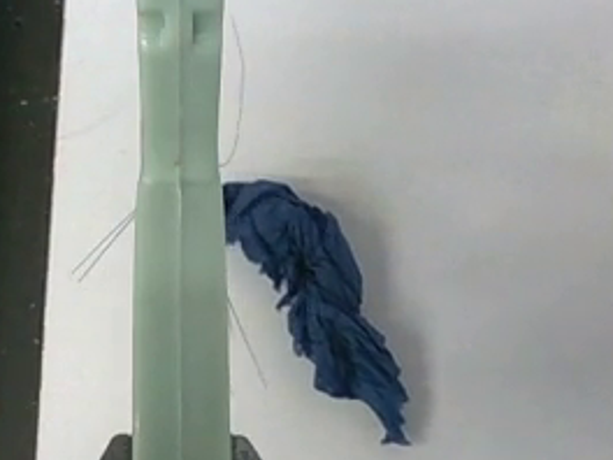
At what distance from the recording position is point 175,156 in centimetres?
9.2

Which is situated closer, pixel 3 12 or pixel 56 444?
pixel 56 444

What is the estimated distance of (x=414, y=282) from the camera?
0.318 metres

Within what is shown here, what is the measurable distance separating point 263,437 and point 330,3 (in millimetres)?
156

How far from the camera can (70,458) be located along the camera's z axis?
301 millimetres

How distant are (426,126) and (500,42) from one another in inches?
1.55

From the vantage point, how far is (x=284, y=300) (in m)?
0.305

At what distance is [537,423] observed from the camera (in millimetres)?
309

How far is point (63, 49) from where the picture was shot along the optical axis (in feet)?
1.092

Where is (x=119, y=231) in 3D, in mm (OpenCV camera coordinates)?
(-66, 0, 319)

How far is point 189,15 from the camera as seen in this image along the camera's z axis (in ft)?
0.306

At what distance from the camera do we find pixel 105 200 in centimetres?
32.1

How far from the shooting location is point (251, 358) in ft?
1.019

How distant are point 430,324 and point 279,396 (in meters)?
0.057

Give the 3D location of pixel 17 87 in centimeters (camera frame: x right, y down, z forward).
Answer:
(-10.6, -5.2, 33.2)

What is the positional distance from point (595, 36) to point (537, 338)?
10.8cm

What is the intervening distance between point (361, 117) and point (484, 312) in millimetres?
80

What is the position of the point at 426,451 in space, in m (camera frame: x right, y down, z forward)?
(0.040, 0.075, 0.306)
